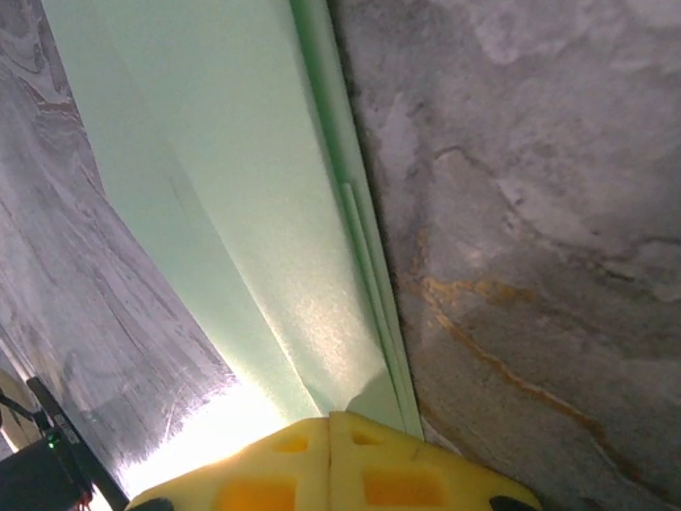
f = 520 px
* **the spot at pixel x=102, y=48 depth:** 10.9 centimetres
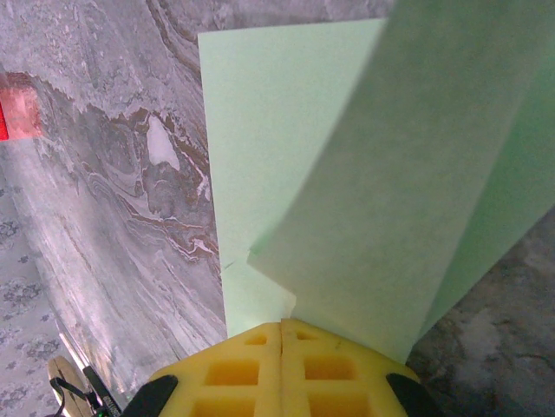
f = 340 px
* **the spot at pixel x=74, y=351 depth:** 53.4 centimetres
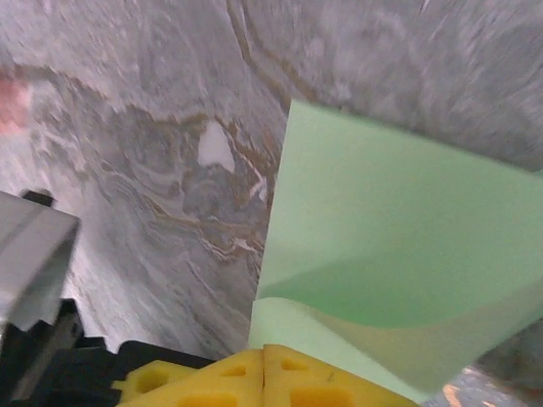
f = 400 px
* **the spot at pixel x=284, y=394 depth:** 6.8 centimetres
